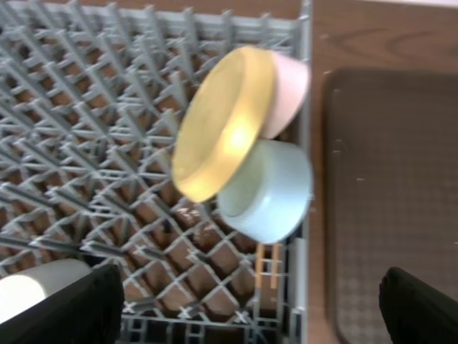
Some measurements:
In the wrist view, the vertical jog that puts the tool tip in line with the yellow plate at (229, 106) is 0.1 cm up.
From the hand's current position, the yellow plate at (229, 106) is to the left.
